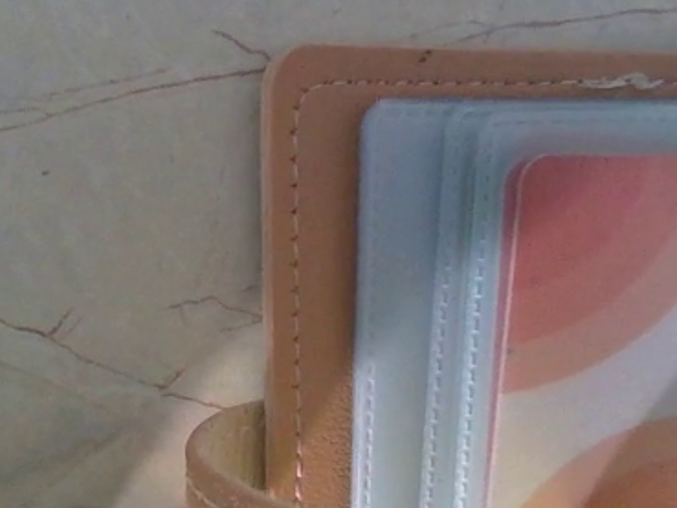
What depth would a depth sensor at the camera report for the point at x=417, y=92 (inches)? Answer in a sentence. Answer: From the look of it, the point at x=417, y=92 is 3.2in from the camera.
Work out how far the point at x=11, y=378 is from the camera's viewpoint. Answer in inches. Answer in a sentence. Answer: The point at x=11, y=378 is at a depth of 3.1in.
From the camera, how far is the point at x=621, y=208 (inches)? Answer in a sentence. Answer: The z-distance from the camera to the point at x=621, y=208 is 3.1in.
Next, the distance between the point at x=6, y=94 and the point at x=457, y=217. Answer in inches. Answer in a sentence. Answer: As the crow flies, the point at x=6, y=94 to the point at x=457, y=217 is 1.9in.
